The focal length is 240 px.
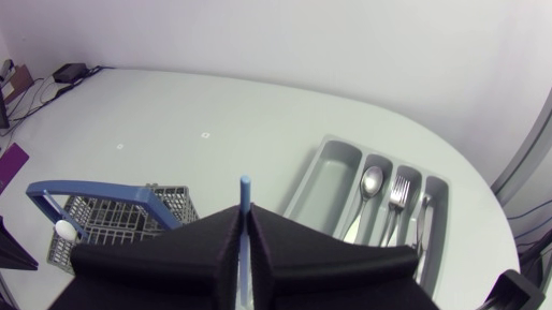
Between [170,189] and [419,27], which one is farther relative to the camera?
[419,27]

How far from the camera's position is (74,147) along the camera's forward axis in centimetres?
53.5

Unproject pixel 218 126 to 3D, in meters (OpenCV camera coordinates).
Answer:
(-0.140, -0.071, 0.584)

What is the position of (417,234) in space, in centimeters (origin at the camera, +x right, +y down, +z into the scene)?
(26.0, 14.4, 37.5)

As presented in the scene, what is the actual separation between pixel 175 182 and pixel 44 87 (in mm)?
1233

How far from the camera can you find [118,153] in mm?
521

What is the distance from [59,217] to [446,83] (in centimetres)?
89.3

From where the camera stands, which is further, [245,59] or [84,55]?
[84,55]

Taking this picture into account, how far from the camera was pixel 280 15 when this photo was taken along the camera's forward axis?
56.5 cm

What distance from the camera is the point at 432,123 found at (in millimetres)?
635

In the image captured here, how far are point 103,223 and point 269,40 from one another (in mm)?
596

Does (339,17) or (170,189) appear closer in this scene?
(170,189)

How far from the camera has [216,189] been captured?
1.508 feet

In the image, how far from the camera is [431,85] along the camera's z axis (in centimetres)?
55.7

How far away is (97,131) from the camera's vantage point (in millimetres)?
581

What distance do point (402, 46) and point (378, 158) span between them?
1.031ft

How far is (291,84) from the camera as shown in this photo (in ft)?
2.331

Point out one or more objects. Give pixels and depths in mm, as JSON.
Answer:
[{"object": "organizer", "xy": [328, 153], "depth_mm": 483}, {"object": "spoon", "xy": [371, 179], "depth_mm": 443}]
